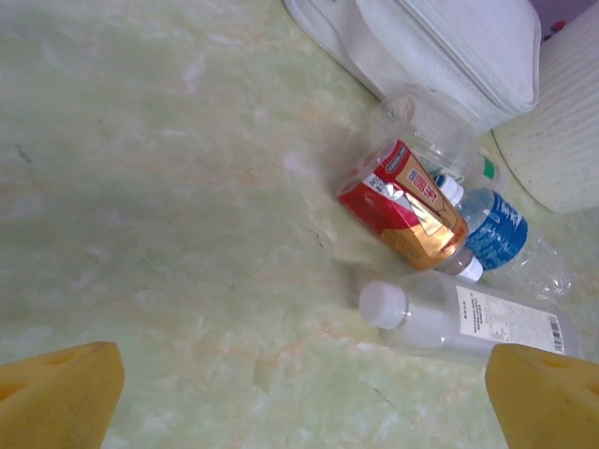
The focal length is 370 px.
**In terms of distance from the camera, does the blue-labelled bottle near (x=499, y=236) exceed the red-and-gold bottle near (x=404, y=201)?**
Yep.

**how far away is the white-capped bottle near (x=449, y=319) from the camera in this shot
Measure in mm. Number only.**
241

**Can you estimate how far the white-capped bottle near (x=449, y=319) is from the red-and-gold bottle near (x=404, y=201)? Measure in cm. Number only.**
8.5

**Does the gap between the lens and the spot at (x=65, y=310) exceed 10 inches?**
Nope.

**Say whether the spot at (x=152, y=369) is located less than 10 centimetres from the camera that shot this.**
Nope.

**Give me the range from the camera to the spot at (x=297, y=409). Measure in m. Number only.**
0.227

